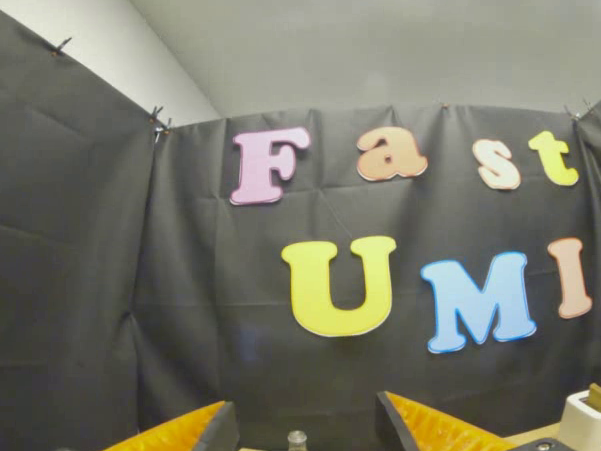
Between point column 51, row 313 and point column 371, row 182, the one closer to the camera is point column 51, row 313.
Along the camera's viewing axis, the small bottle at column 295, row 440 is 0.612 meters out.
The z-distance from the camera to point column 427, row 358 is 0.785 meters.
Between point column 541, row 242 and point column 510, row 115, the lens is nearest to point column 541, row 242.
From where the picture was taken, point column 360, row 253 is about 0.947 meters away.
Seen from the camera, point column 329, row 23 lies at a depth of 2.226 meters.
